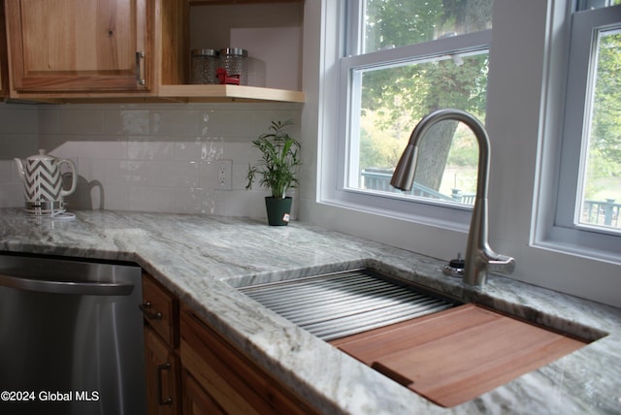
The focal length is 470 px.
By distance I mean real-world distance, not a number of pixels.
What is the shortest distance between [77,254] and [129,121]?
901 mm

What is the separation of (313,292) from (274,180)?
30.0 inches

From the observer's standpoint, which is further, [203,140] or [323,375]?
[203,140]

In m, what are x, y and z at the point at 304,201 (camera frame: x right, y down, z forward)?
(-0.03, -0.03, 1.96)

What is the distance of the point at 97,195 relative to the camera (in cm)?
225

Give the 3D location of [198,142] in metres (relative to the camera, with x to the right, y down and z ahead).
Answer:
(-0.51, -0.30, 2.11)

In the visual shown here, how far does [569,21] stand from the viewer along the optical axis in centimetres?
107

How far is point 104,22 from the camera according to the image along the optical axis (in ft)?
5.82

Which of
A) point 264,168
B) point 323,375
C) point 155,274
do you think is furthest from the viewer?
point 264,168

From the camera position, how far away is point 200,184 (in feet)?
7.00

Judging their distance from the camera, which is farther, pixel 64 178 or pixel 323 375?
pixel 64 178

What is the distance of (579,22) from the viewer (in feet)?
3.45

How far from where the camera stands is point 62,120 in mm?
2260

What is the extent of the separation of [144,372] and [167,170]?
1.01 metres

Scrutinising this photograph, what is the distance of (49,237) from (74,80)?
2.13 ft

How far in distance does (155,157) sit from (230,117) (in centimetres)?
42

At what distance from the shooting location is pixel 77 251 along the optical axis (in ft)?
4.80

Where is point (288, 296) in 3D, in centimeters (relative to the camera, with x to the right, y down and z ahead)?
(-5, 21, 111)

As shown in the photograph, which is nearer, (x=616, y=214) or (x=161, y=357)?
(x=616, y=214)

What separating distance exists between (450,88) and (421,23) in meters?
0.25

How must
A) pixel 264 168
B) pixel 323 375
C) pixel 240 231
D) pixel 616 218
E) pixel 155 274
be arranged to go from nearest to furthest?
pixel 323 375 → pixel 616 218 → pixel 155 274 → pixel 240 231 → pixel 264 168

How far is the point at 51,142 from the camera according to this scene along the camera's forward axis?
7.48 ft

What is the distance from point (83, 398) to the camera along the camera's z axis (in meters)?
1.51
